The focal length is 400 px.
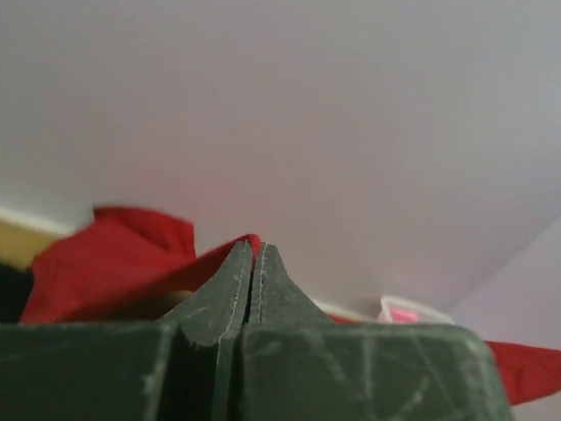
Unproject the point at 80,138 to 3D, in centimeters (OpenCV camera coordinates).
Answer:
(-31.8, -11.4, 62.3)

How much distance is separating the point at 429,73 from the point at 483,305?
630 mm

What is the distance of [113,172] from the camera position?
0.670 metres

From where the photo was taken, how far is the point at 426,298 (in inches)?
40.40

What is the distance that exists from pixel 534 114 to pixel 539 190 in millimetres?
200

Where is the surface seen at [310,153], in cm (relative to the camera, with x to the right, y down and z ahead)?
(5.1, -10.1, 70.0)

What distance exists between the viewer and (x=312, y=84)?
620 mm

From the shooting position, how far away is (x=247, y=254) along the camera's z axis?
126 millimetres

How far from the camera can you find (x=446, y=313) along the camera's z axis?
40.67 inches

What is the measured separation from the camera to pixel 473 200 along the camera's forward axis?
82.6 cm

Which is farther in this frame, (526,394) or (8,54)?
(8,54)

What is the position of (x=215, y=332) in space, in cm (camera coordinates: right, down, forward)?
(-1.2, 2.1, 7.0)

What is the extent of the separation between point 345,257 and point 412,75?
412 mm

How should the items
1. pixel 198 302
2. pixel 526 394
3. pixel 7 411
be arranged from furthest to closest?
pixel 526 394, pixel 198 302, pixel 7 411

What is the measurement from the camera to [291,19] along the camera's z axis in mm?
554

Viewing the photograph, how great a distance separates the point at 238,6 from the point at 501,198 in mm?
648

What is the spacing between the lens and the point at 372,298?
996 mm

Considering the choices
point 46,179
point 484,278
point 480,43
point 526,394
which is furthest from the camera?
point 484,278

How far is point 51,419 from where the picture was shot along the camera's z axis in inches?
1.16

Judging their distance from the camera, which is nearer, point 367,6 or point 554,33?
point 367,6

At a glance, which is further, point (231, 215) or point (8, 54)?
point (231, 215)

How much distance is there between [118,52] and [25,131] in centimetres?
20.2

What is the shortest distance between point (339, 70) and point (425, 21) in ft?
0.453
